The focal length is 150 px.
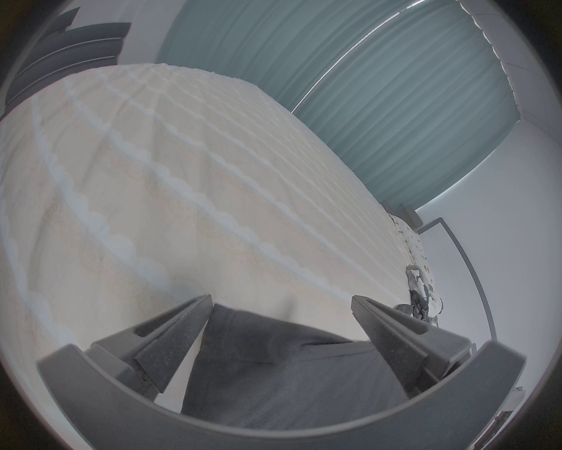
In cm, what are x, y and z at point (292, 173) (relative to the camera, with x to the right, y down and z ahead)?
(2.4, -10.7, 30.3)

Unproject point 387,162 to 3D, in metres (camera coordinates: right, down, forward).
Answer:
(1.031, -0.609, 1.209)

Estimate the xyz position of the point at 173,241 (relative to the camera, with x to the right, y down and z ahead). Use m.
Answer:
(-0.084, 0.013, 0.104)

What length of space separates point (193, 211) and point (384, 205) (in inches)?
72.49

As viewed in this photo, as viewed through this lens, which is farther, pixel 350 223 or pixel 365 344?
pixel 350 223

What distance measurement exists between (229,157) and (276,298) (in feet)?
0.637

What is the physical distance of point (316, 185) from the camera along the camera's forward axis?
35.6cm

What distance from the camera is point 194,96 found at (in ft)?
0.791

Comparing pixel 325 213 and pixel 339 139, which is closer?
pixel 325 213

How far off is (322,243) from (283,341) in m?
0.161

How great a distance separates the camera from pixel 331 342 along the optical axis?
0.134 meters

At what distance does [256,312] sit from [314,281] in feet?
0.295

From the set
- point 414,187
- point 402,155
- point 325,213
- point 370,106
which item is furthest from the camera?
point 414,187

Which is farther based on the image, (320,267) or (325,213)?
(325,213)

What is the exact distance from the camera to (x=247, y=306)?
0.381 feet

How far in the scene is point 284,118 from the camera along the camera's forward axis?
599 mm

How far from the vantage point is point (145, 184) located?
10.7 cm

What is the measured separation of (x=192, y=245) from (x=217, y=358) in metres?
0.086

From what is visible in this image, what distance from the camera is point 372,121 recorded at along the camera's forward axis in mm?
1013

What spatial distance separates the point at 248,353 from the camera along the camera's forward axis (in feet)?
0.287

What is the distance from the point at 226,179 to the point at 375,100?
146.5cm

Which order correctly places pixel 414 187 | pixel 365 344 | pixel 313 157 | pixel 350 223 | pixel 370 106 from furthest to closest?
1. pixel 414 187
2. pixel 370 106
3. pixel 313 157
4. pixel 350 223
5. pixel 365 344

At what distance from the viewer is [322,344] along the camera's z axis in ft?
0.406
